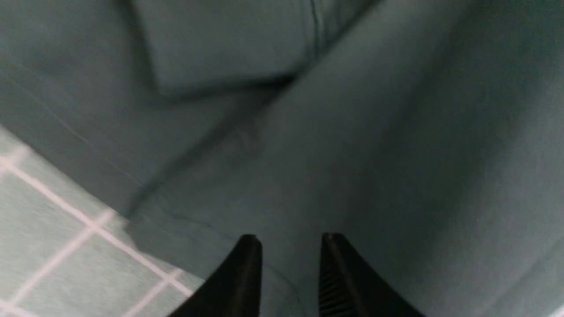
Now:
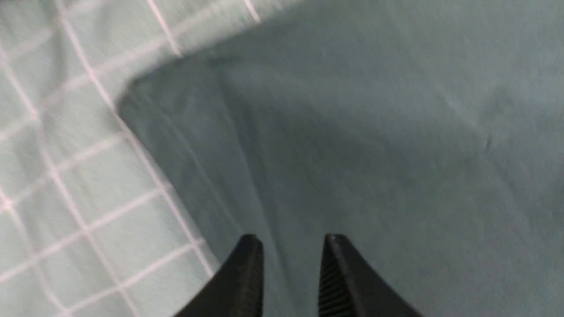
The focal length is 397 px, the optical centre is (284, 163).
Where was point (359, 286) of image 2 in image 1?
on the gripper
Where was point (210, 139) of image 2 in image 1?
out of view
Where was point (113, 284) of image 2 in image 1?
out of view
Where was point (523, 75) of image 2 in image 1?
out of view
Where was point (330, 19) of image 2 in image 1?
out of view
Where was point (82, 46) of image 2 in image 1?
out of view
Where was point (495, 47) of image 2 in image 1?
out of view
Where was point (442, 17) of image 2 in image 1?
out of view
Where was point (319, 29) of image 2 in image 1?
out of view
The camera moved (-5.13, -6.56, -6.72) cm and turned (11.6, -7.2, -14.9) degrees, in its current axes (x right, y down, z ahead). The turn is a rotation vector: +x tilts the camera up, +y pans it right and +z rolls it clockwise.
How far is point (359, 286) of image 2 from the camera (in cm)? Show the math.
Same point in image 1: it moves with the camera, so can't triangulate
Estimated depth ~ 8.5 cm
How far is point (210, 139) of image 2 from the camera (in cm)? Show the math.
Same point in image 1: out of view, so can't triangulate
Estimated depth ~ 20.4 cm
